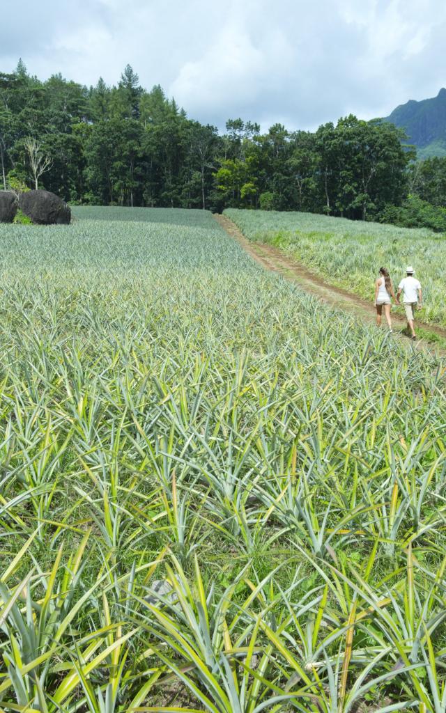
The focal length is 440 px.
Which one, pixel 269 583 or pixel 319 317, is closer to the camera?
pixel 269 583

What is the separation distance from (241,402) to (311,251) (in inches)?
646

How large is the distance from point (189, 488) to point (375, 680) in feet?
4.51

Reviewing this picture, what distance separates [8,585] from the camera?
6.97 feet

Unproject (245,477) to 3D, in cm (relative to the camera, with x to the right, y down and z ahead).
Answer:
(13, 72, 261)

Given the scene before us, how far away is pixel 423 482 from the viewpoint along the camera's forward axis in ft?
8.25

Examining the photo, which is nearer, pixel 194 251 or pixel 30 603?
pixel 30 603

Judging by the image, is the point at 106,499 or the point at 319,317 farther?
the point at 319,317

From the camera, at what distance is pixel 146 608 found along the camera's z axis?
1.99 meters

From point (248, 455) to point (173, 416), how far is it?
1.99 ft

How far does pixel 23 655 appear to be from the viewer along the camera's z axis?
1.62m

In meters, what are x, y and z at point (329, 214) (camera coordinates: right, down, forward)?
(15.93, -21.12, 65.50)

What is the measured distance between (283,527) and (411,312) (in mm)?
7326

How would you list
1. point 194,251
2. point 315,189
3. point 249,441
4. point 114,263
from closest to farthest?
point 249,441 < point 114,263 < point 194,251 < point 315,189

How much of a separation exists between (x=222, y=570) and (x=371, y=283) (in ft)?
41.6

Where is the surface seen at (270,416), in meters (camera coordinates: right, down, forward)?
(0.36, 0.46, 3.33)

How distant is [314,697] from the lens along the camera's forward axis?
1.56m

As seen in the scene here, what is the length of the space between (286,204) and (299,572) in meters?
69.5

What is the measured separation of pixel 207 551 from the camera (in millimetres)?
2438

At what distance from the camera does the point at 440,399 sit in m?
4.02

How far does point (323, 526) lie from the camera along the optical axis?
2.16 metres

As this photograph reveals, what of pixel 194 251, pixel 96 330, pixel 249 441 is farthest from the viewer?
pixel 194 251

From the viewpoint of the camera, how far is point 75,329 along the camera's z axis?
614 centimetres
